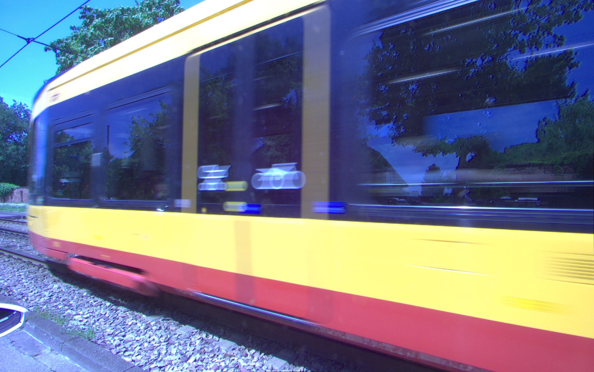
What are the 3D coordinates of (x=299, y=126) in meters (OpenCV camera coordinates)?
(0.01, -0.49, 2.36)

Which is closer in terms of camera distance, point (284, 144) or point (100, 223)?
point (284, 144)

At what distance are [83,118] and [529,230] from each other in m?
5.22

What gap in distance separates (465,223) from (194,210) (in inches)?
93.3

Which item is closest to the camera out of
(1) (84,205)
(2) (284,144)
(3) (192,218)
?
(2) (284,144)

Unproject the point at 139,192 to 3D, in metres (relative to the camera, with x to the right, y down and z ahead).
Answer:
(-1.85, 0.02, 3.58)

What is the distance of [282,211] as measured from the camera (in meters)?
2.47

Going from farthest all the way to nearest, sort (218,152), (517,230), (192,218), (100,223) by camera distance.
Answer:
(100,223) → (192,218) → (218,152) → (517,230)

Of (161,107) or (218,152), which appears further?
(161,107)

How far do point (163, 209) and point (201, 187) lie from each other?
2.04 ft

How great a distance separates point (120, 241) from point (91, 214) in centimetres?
76

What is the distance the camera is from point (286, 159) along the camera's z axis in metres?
2.48

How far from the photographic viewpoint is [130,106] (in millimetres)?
3779

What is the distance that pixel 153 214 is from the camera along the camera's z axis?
3.39 metres

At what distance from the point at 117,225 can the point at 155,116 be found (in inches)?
58.4

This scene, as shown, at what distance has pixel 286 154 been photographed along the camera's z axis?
2.41m

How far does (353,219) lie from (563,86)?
313cm

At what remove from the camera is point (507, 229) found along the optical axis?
1688 millimetres

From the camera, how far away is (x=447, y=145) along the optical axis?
176 centimetres

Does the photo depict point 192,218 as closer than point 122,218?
Yes

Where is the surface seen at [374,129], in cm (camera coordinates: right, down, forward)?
(114, -89, 449)

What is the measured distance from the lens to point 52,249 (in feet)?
16.4

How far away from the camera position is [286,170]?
2.45 m
